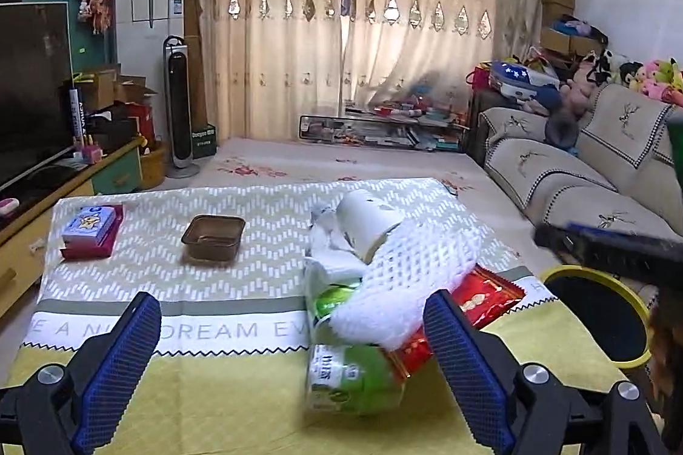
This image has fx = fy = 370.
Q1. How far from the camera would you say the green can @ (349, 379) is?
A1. ~23.8 cm

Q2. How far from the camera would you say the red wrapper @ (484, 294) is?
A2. ~23.7 cm

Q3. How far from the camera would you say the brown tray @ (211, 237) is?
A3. ~44.6 cm

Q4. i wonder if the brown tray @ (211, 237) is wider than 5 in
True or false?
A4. false

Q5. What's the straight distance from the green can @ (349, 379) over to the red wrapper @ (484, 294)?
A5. ~11.4 cm

